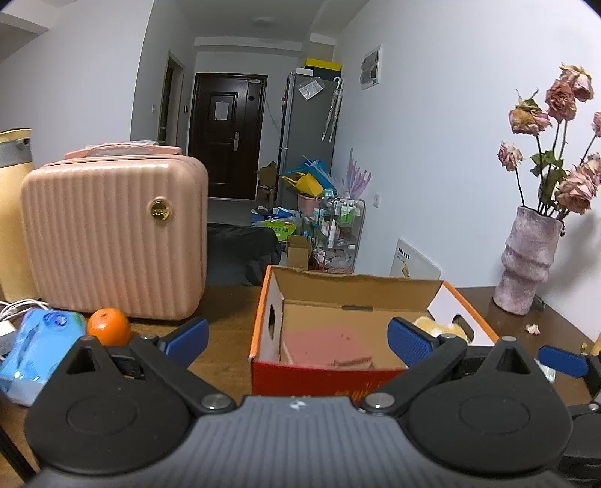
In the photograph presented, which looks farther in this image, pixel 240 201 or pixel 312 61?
pixel 240 201

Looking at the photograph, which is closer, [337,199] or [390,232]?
[390,232]

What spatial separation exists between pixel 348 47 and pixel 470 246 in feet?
8.325

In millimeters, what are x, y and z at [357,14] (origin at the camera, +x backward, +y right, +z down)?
(-2057, 588, -2399)

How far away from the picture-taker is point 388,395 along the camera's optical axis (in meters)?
0.061

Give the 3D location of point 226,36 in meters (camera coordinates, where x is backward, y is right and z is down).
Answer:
(-3.287, -1.112, -3.284)

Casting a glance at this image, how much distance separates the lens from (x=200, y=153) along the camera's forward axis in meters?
4.199

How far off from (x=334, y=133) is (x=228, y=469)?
9.939 feet

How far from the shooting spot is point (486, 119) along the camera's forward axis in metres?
0.817

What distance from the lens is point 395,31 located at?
4.620 ft

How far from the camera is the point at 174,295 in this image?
0.357 m

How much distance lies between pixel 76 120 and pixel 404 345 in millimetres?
3006

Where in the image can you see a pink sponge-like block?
(323,344)

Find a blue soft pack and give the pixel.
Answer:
(38, 345)

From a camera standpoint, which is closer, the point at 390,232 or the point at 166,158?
the point at 166,158

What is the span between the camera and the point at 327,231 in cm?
211.6

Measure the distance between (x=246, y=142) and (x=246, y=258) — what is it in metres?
3.632

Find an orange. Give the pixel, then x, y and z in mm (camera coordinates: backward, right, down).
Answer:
(109, 326), at (-286, -239, 95)

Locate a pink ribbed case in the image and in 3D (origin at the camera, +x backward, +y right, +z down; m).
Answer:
(113, 233), at (-0.307, -0.241, -0.023)

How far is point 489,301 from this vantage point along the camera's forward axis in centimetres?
55.9

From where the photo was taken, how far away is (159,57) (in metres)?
2.156
